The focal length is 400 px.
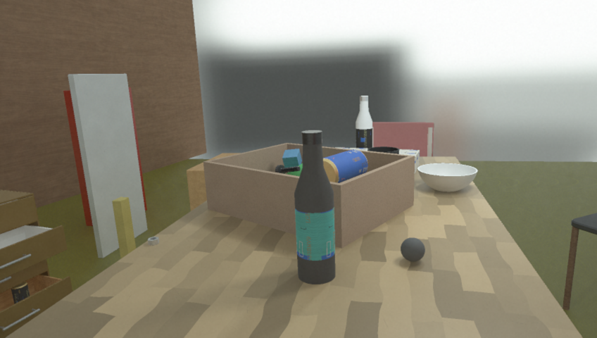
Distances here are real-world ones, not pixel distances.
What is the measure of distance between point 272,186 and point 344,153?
0.172 m

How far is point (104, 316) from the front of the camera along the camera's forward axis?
553 millimetres

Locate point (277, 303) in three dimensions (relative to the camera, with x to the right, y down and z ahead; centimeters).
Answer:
(-2.9, 19.0, 56.6)

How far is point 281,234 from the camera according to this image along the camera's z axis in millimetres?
812

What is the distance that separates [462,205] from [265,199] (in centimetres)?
46.5

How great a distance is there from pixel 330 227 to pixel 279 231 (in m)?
0.247

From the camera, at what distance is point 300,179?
59.6 centimetres

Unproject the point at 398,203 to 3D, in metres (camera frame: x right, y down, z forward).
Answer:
(0.221, 0.077, 0.892)

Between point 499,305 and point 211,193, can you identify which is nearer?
point 499,305

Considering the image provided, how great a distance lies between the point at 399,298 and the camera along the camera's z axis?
0.567 metres

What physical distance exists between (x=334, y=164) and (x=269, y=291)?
30.8 cm

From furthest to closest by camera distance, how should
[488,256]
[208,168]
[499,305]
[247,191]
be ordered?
[208,168], [247,191], [488,256], [499,305]

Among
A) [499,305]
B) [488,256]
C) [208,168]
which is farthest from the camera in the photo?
[208,168]

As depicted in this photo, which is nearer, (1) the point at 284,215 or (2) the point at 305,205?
(2) the point at 305,205

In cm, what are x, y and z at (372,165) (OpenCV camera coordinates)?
(18.4, -0.8, 99.7)

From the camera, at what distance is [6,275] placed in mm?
1676

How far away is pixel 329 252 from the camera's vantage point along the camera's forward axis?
0.610 m

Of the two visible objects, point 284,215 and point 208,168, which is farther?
point 208,168

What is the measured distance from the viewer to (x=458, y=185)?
1.017 m

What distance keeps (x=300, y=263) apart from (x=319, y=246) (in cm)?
4.6

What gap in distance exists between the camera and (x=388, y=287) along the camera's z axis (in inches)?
23.48

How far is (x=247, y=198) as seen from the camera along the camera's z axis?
2.903 feet

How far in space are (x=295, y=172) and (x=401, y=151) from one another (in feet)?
1.591
